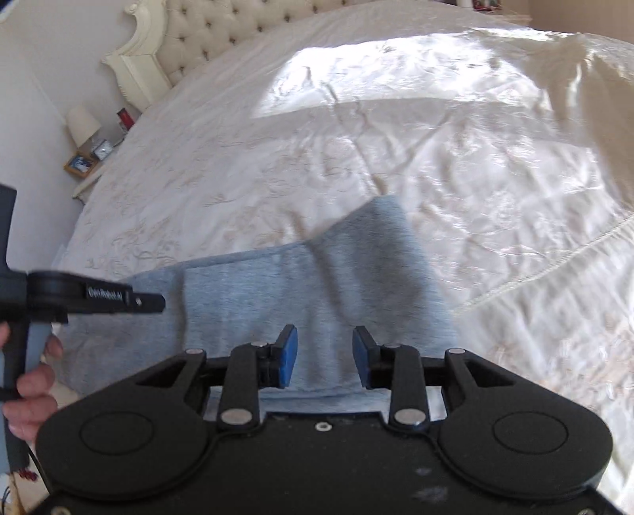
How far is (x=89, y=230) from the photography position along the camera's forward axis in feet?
2.000

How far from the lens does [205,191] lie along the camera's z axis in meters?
0.476

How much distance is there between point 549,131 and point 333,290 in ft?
1.348

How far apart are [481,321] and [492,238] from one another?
0.309 ft

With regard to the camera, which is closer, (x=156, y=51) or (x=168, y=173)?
(x=168, y=173)

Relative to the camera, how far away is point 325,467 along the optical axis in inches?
1.72

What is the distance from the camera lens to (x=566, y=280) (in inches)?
8.40

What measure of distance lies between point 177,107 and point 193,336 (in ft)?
3.733

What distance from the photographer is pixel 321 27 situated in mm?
1004

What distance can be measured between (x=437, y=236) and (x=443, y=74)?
1.469 feet

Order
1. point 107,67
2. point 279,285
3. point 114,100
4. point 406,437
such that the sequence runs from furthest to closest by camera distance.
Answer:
1. point 114,100
2. point 107,67
3. point 279,285
4. point 406,437

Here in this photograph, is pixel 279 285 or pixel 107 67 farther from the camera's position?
pixel 107 67

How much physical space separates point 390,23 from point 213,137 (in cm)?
87.0

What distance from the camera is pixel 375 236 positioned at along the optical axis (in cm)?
29.9

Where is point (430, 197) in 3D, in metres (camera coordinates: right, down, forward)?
(0.122, -0.073, 0.325)

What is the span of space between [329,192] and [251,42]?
1252mm

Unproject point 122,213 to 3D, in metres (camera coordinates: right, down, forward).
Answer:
(-0.467, -0.107, 0.558)

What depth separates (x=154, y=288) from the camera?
35.7 cm

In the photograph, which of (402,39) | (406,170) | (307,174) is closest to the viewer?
(406,170)

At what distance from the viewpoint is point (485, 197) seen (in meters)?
0.302

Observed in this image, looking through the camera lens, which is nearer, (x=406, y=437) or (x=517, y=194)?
(x=406, y=437)

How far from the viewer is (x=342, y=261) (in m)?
0.302

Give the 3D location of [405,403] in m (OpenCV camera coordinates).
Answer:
(0.019, 0.033, 0.061)
